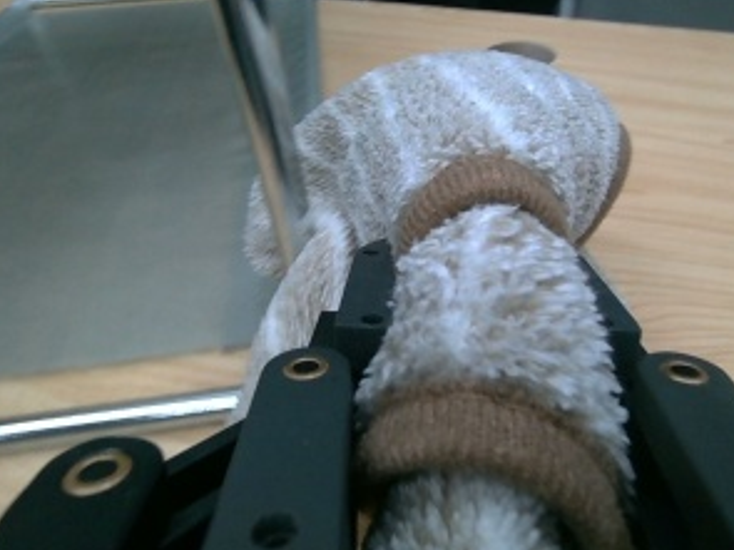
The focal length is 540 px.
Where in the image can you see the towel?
(491, 128)

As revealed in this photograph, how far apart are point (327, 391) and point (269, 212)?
3.16 inches

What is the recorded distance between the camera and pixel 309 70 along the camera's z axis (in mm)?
371

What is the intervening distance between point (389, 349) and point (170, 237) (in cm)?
19.6

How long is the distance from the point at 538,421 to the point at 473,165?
0.164 ft

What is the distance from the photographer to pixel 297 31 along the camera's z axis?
43.0 centimetres

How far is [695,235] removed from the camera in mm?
217

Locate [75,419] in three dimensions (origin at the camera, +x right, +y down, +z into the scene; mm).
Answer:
(-91, 46, 180)

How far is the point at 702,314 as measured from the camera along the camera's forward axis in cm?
18.6

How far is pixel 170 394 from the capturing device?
0.184 m

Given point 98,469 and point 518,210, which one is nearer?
point 98,469

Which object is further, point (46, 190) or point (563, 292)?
point (46, 190)

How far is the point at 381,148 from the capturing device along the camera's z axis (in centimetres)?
12.0

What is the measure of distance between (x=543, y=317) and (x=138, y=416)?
0.490 feet

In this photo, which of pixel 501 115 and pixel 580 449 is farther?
pixel 501 115

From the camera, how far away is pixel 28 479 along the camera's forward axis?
16.8cm

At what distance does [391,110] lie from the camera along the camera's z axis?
0.123m

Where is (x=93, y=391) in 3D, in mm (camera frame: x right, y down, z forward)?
(-90, 39, 189)
